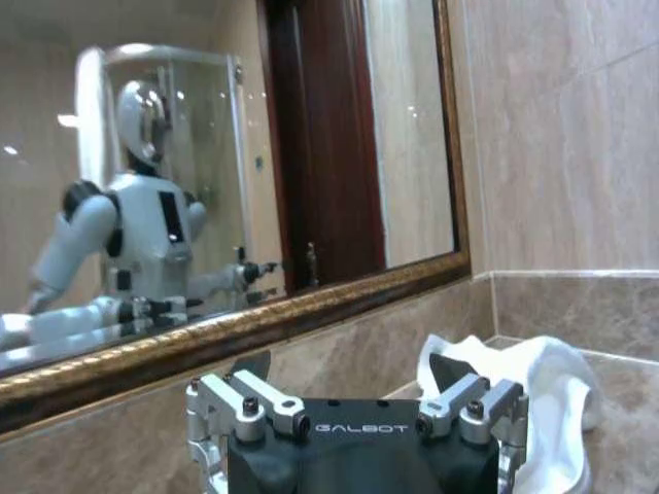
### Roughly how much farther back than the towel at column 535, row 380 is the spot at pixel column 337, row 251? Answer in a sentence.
The difference in camera distance, the spot at pixel column 337, row 251 minus the towel at column 535, row 380, is 45.1 inches.

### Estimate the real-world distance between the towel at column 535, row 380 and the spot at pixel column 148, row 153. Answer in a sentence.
The straight-line distance between the towel at column 535, row 380 and the spot at pixel column 148, row 153 is 45.5 inches.

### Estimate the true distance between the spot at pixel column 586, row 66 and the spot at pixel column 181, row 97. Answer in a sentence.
As the crow flies, the spot at pixel column 586, row 66 to the spot at pixel column 181, row 97 is 85.2 inches.

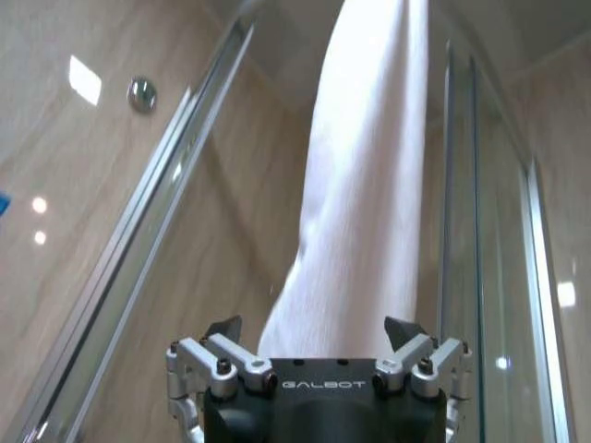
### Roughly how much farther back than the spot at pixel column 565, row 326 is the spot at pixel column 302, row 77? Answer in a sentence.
The difference in camera distance, the spot at pixel column 302, row 77 minus the spot at pixel column 565, row 326, is 25.3 inches.

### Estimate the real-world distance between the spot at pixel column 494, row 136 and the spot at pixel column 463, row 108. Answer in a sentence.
The straight-line distance between the spot at pixel column 494, row 136 and the spot at pixel column 463, row 108 is 7.4 inches.

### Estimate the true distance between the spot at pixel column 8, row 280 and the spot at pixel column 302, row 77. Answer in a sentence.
As the crow flies, the spot at pixel column 8, row 280 to the spot at pixel column 302, row 77 is 45.4 inches.

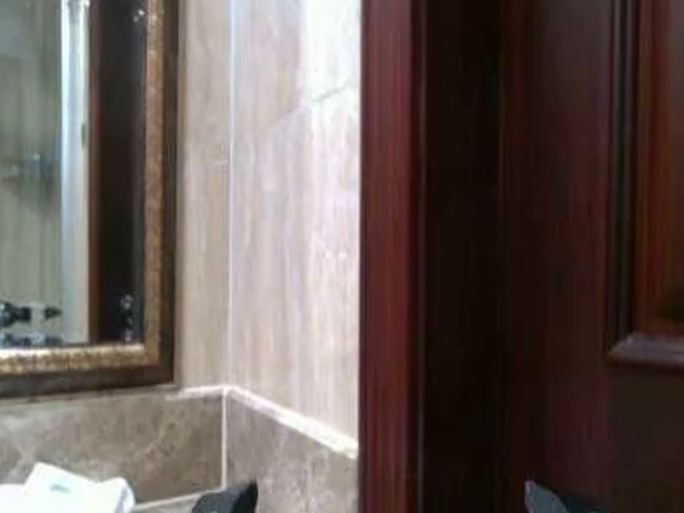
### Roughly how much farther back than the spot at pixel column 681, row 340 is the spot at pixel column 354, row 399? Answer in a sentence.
The difference in camera distance, the spot at pixel column 354, row 399 minus the spot at pixel column 681, row 340, is 7.2 inches.

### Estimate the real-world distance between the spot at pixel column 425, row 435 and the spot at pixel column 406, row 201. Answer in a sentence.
The straight-line distance between the spot at pixel column 425, row 435 and the spot at pixel column 406, row 201 is 6.2 inches.

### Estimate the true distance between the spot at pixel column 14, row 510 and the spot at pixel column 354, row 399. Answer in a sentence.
As the crow flies, the spot at pixel column 14, row 510 to the spot at pixel column 354, row 399 is 12.6 inches.

